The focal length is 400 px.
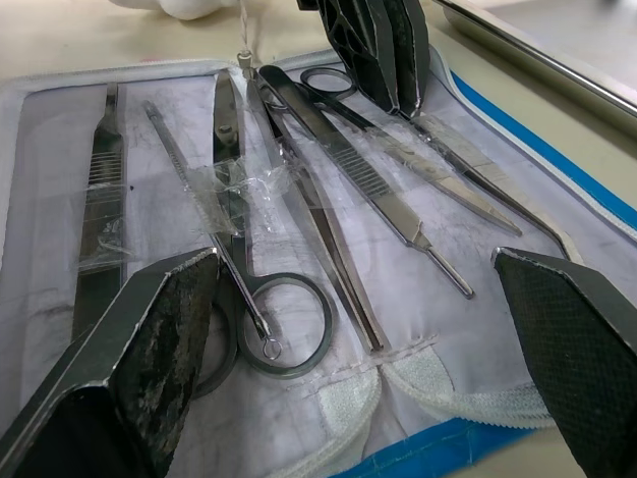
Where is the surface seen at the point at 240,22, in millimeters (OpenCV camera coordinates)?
(-43, -119, 216)

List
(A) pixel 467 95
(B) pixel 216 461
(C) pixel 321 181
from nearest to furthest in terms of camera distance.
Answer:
(B) pixel 216 461
(C) pixel 321 181
(A) pixel 467 95

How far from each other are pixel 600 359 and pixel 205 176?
11.0 centimetres

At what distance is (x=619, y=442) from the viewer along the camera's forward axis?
61 millimetres

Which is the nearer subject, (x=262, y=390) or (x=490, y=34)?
(x=262, y=390)

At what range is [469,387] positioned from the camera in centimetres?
8.8

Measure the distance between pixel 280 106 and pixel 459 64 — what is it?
9.8 cm

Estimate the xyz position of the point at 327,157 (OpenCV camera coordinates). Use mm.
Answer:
(3, -27, 134)

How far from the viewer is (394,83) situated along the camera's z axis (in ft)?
0.494

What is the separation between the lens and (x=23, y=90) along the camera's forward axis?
0.156 m

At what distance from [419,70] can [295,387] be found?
125 mm

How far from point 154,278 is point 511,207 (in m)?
0.104

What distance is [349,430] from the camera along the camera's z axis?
80mm

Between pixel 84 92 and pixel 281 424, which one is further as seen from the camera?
pixel 84 92

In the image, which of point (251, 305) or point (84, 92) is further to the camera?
point (84, 92)

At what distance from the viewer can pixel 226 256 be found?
0.347 ft

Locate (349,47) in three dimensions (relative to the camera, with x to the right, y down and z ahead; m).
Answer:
(0.012, -0.076, 0.156)

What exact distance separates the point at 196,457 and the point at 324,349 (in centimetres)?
3.4

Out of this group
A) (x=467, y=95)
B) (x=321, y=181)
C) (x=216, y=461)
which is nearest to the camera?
(x=216, y=461)

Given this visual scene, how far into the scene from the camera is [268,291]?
102 millimetres

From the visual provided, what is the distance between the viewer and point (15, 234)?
109 millimetres

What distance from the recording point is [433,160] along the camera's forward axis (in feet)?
0.451
